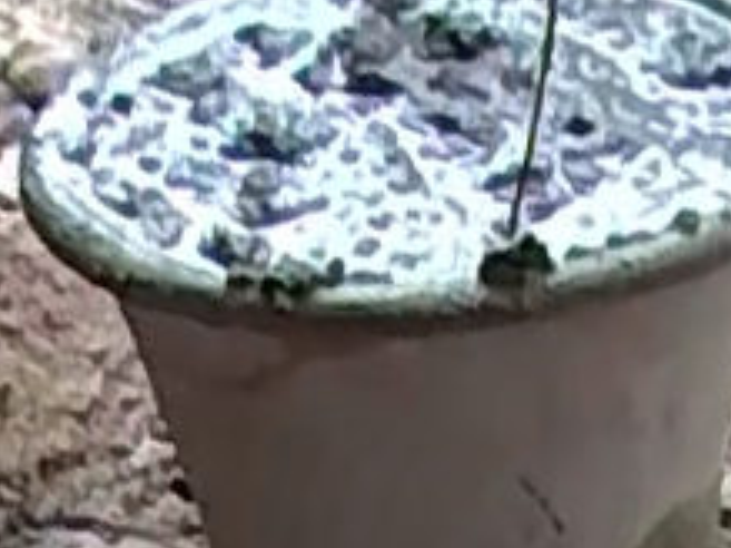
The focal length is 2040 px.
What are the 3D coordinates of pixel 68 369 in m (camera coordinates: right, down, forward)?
(-0.140, 0.045, 0.966)

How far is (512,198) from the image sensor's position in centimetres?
70.0

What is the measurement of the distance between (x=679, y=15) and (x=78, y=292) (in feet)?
1.054

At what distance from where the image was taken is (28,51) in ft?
3.816

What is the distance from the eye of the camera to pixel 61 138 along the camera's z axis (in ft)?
2.484

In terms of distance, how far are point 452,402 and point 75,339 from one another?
14.50 inches

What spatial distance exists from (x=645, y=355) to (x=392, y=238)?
0.094 m

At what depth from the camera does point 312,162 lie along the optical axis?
2.370ft

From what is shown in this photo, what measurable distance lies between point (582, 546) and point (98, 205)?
0.688ft

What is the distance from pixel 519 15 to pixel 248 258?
0.223 m

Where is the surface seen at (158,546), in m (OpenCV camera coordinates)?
(-0.087, 0.114, 0.861)

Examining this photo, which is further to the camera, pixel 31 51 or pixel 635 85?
pixel 31 51

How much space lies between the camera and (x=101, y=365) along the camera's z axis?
37.88 inches

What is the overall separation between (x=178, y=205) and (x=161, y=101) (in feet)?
0.241

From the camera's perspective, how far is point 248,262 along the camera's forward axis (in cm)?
66.8

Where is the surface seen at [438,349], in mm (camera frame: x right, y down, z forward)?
(23, 23, 628)

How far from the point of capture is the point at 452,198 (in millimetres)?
707

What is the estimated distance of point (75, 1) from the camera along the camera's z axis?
1.259 meters

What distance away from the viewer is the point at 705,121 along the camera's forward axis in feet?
2.496
